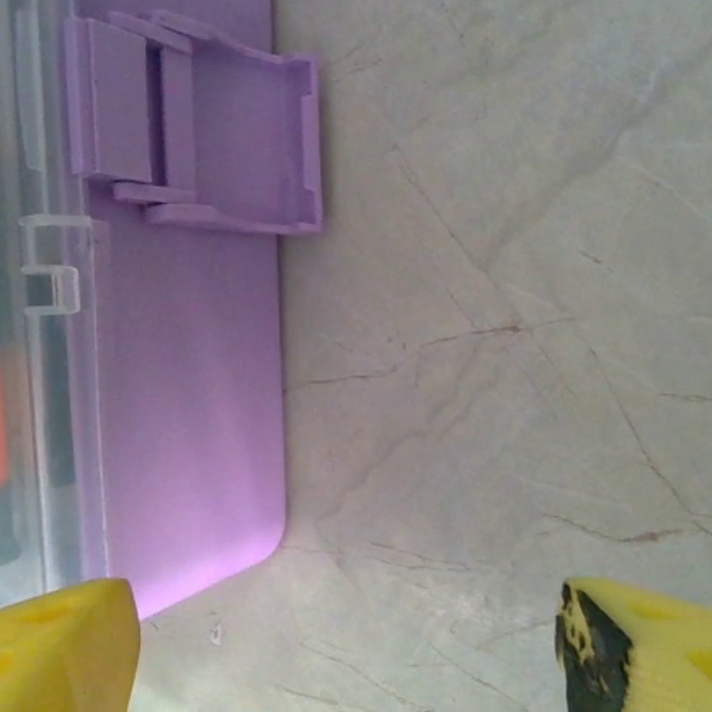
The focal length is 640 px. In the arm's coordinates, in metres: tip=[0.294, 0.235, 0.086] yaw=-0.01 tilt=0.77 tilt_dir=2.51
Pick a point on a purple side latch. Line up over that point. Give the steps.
Purple side latch: pixel (198, 128)
Where the gripper would land: (541, 504)
Offset right in the picture: about -0.071 m
Offset up in the picture: about 0.093 m
Picture right, in the arm's axes = (cos(yaw), sin(yaw)) = (cos(-0.01), sin(-0.01)) = (1.000, -0.010)
Picture up, in the arm's axes = (-sin(yaw), cos(yaw)) = (0.010, 1.000)
Move = offset right * picture right + offset up * picture up = -0.071 * (1.000, -0.010) + 0.093 * (0.010, 1.000) = (-0.070, 0.094) m
Goal = tip + move = (0.294, 0.235) + (-0.070, 0.094) = (0.224, 0.329) m
Length of the move = sqrt((-0.070)^2 + 0.094^2) = 0.117 m
Lined up already (within 0.02 m)? 0.117 >= 0.02, so no
